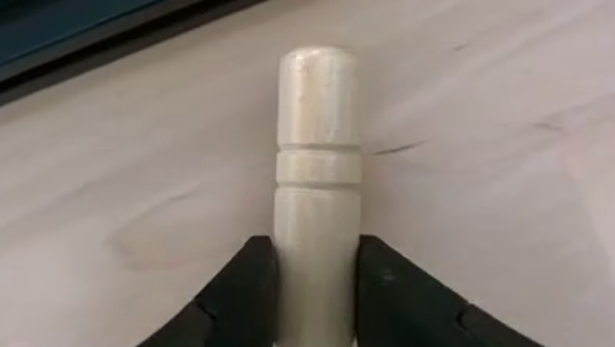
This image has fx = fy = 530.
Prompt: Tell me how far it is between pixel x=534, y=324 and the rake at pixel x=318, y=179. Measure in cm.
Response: 5.5

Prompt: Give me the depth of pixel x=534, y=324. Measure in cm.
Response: 11.1

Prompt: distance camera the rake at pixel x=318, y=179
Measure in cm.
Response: 9.7

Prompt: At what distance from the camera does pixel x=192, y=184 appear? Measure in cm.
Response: 11.1

